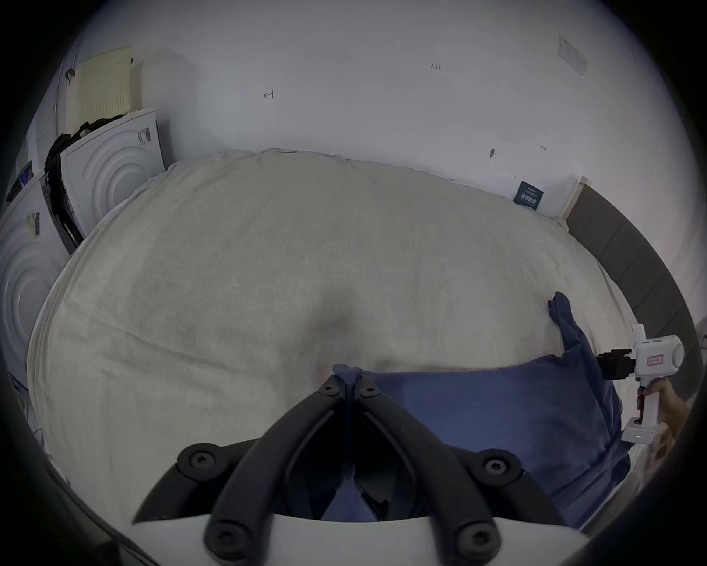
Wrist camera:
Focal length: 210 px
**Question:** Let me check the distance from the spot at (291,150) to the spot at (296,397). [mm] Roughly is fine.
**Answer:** 851 millimeters

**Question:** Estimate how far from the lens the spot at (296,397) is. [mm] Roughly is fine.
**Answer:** 170 millimeters

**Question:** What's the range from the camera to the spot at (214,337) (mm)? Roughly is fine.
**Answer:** 194 millimeters

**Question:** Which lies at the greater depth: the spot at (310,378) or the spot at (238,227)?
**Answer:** The spot at (238,227)

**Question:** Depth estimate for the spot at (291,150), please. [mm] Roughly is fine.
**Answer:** 701 millimeters

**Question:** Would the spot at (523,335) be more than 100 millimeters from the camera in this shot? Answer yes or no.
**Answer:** Yes

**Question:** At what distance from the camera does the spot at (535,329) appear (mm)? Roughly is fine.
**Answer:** 256 millimeters

